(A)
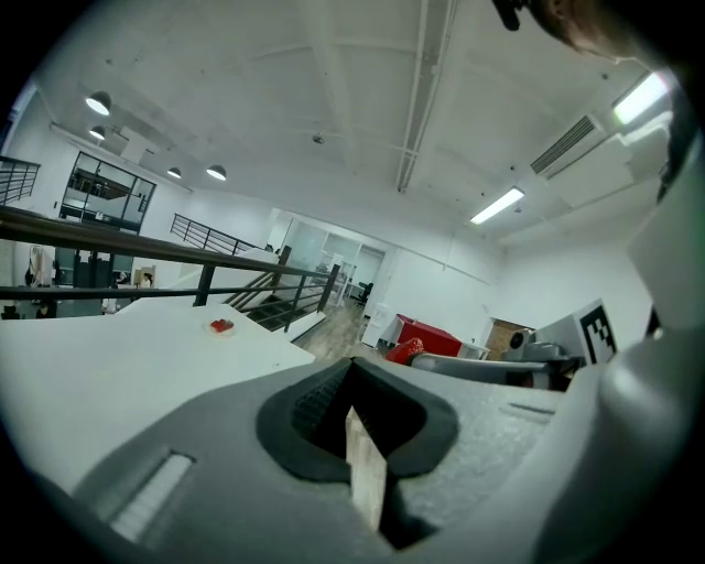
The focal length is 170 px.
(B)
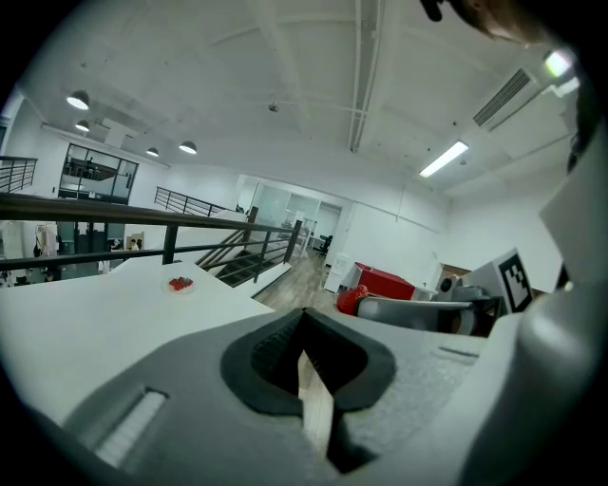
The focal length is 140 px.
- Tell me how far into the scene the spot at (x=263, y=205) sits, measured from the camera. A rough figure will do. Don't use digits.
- five hundred ninety-five centimetres
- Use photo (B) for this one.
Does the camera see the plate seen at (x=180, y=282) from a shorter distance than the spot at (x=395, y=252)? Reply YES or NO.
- YES
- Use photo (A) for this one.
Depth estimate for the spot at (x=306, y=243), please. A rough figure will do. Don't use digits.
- five hundred ninety-three centimetres
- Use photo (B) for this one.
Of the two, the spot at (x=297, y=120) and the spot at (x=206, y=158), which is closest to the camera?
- the spot at (x=297, y=120)
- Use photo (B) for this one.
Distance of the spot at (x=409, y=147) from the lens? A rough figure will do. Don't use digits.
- two hundred forty centimetres
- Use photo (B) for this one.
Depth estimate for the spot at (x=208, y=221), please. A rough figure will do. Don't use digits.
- ninety-three centimetres
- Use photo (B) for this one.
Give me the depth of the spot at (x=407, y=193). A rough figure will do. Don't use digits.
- three hundred twenty-one centimetres
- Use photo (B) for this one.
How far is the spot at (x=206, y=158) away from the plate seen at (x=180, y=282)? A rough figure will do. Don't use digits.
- five hundred sixty-two centimetres
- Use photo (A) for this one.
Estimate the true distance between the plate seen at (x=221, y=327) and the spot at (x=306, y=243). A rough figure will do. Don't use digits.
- five hundred sixty-six centimetres
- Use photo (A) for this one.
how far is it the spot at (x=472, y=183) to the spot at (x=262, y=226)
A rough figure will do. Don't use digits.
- five hundred twenty-one centimetres
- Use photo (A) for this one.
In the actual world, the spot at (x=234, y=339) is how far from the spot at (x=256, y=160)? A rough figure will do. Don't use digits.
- five hundred eighty-two centimetres
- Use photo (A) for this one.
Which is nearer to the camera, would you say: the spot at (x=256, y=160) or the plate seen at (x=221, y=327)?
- the plate seen at (x=221, y=327)
